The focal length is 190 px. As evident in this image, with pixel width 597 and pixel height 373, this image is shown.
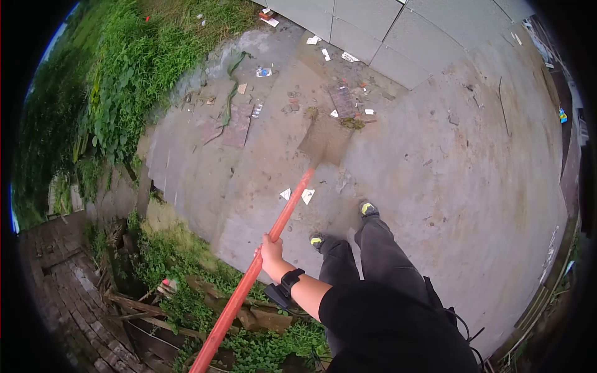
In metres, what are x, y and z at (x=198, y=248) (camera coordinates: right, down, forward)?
(-1.514, 0.863, 2.378)

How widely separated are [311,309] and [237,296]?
185 millimetres

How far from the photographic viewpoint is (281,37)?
1.050 meters

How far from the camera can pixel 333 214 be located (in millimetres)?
1100

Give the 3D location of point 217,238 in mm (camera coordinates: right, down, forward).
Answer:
(-588, 339, 1200)

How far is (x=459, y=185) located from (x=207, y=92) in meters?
2.107

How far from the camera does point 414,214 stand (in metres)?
1.068

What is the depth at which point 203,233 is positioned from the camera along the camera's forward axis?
136.5 centimetres

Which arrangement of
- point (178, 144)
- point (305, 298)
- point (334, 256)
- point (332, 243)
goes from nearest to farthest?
point (305, 298) < point (334, 256) < point (332, 243) < point (178, 144)

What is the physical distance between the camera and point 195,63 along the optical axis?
1.204 meters

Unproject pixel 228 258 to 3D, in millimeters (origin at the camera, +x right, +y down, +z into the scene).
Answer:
(-519, 487, 1208)

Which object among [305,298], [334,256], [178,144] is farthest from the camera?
[178,144]

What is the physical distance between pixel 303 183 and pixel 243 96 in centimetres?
87.4

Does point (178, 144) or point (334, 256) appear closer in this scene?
point (334, 256)

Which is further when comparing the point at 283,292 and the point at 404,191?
the point at 404,191

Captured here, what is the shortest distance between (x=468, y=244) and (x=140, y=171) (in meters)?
4.564

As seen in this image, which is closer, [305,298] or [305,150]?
[305,298]

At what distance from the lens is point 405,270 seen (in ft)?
1.466

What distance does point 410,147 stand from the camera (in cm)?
101.9

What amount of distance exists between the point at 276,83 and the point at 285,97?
11.8 centimetres

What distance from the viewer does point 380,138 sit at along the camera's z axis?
1023 mm

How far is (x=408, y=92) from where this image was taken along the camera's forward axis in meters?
0.962

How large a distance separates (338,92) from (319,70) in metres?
0.194
